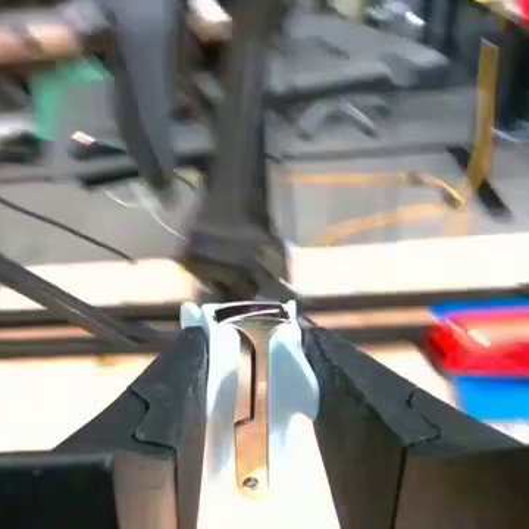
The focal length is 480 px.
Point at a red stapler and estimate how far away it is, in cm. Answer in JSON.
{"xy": [526, 343], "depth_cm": 43.1}
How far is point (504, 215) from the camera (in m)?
1.874
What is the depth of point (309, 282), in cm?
64.6
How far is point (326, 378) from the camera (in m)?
0.087
